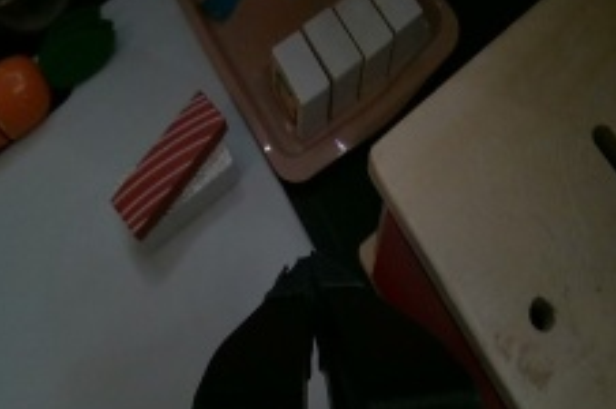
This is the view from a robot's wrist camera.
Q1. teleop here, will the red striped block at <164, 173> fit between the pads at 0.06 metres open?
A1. Yes

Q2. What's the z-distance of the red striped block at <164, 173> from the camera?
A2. 26.5 centimetres

